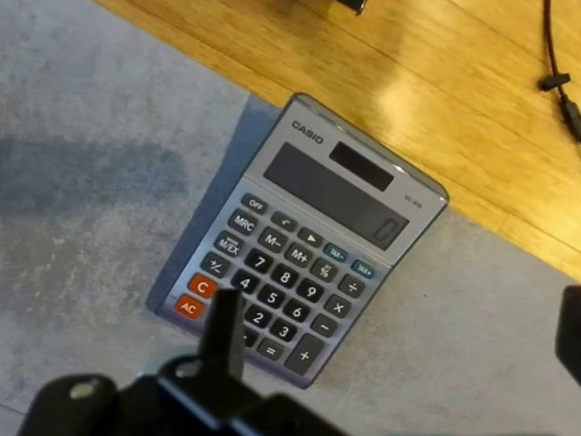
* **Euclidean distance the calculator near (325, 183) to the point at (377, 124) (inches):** 2.2
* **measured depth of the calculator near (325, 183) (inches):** 12.5
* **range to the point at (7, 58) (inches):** 11.7
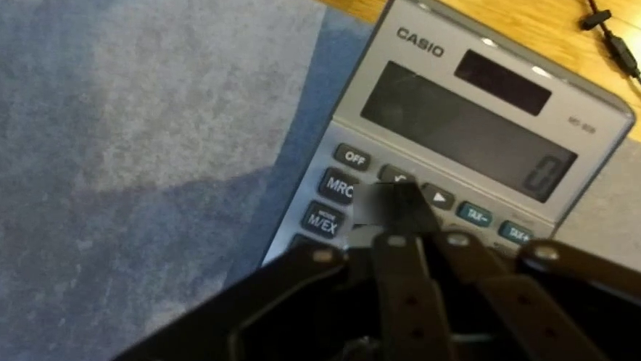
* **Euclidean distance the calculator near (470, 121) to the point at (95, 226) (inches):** 5.8
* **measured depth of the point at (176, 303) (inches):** 8.4
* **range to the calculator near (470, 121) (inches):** 7.9
